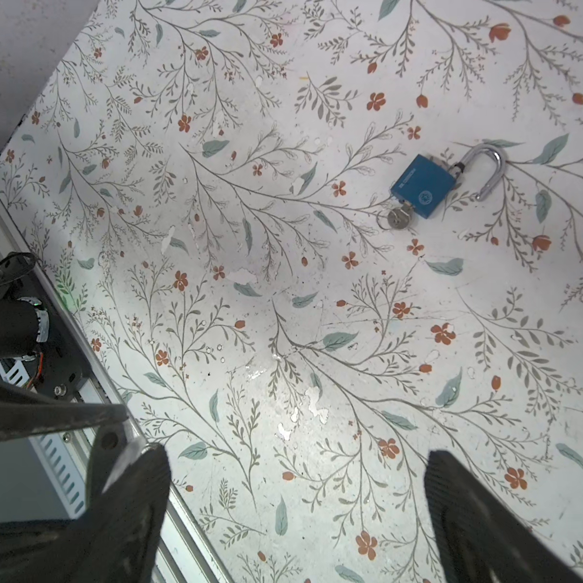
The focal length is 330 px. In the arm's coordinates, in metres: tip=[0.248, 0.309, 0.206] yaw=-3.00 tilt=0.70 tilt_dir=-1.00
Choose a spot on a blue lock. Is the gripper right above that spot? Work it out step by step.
Blue lock: at (424, 185)
Where the gripper would land: (371, 384)
Error right in the image ≈ 0.049 m
Error up in the image ≈ 0.147 m
Image right, in the arm's axes = (cos(yaw), sin(yaw)) = (cos(-3.00), sin(-3.00)) = (-0.990, -0.141)
Image up, in the arm's axes = (-sin(yaw), cos(yaw)) = (0.141, -0.990)
Move = error right × image right + error up × image up = 0.049 × (-0.990, -0.141) + 0.147 × (0.141, -0.990) = (-0.028, -0.152) m
Goal = tip + move = (0.248, 0.309) + (-0.028, -0.152) = (0.220, 0.157) m
Length of the move = √((-0.028)² + (-0.152)²) = 0.155 m
Lined up (within 0.02 m)? 0.155 ≥ 0.02, so no
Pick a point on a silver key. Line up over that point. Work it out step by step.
Silver key: at (397, 217)
Where the gripper would land: (371, 384)
Error right in the image ≈ 0.027 m
Error up in the image ≈ 0.127 m
Image right, in the arm's axes = (cos(yaw), sin(yaw)) = (cos(-3.00), sin(-3.00)) = (-0.990, -0.141)
Image up, in the arm's axes = (-sin(yaw), cos(yaw)) = (0.141, -0.990)
Move = error right × image right + error up × image up = 0.027 × (-0.990, -0.141) + 0.127 × (0.141, -0.990) = (-0.009, -0.130) m
Goal = tip + move = (0.248, 0.309) + (-0.009, -0.130) = (0.239, 0.179) m
Length of the move = √((-0.009)² + (-0.130)²) = 0.130 m
Already lined up (within 0.02 m)? 0.130 ≥ 0.02, so no
